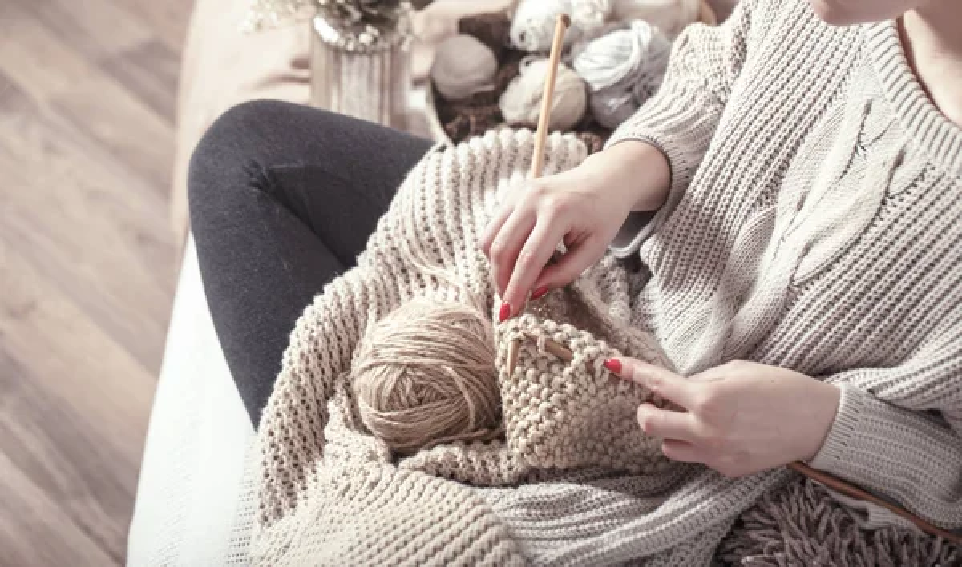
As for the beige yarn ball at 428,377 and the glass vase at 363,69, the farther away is the glass vase.
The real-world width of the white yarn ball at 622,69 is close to 0.11 metres.
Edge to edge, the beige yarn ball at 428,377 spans 0.11 metres.
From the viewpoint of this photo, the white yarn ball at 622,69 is 1.60 metres away.
